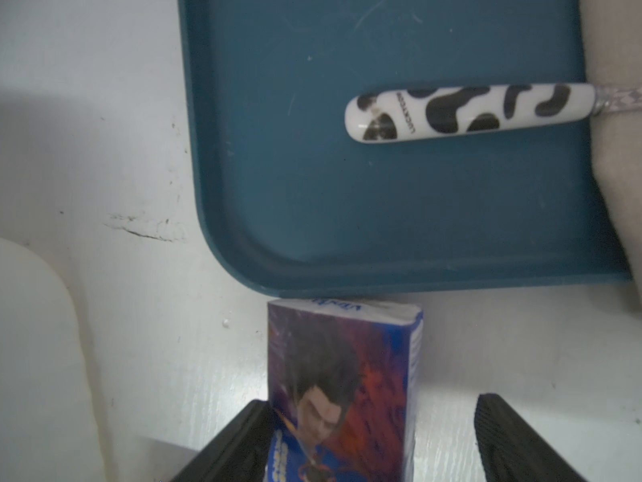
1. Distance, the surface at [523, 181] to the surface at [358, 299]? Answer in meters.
~0.073m
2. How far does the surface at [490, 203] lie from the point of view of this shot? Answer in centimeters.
~9.5cm
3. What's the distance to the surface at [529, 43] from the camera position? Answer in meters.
~0.090m
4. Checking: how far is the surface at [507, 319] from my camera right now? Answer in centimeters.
~9.7cm
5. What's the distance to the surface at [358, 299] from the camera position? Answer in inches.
~3.9in
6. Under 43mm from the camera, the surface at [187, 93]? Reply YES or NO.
NO
